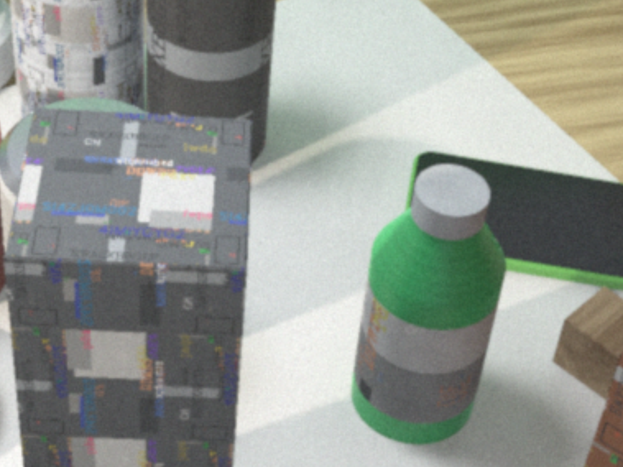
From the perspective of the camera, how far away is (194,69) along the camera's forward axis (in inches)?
28.24

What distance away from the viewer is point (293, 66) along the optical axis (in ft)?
2.769

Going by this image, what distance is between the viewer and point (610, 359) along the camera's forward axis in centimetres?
67.0

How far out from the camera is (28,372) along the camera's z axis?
1.532 feet

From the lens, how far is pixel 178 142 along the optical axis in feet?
1.550

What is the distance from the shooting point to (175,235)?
443 mm

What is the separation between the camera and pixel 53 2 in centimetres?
71.2

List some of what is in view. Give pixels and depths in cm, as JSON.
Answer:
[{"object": "box", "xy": [129, 364], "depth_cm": 46.5}, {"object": "bottle", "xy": [428, 311], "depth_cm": 60.0}]
